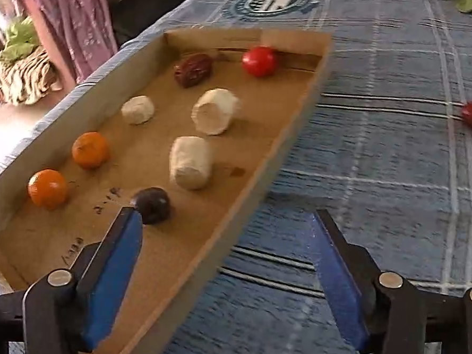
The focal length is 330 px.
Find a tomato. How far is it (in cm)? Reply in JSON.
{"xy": [258, 60], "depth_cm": 29.6}
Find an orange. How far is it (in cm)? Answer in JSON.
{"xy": [46, 188], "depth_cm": 22.7}
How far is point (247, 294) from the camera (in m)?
0.163
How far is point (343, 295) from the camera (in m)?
0.075
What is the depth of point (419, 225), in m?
0.162
